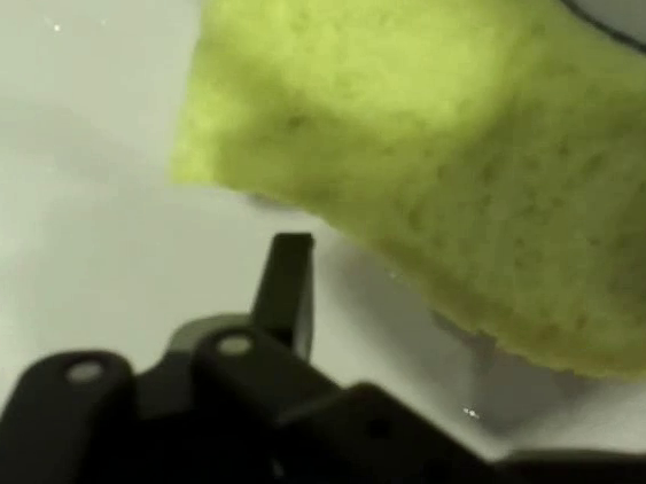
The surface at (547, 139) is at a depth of 6.8 in.
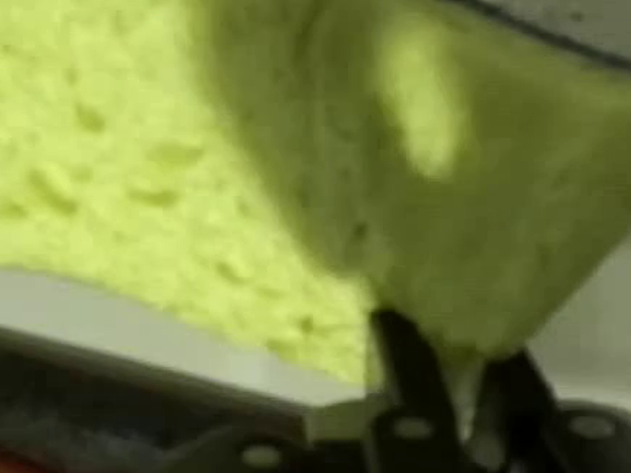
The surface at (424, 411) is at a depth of 5.2 in.
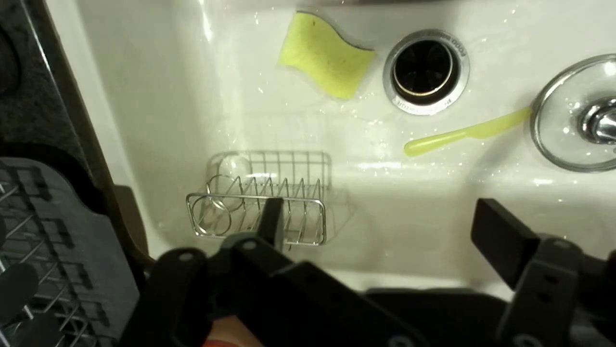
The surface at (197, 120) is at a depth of 20.6 in.
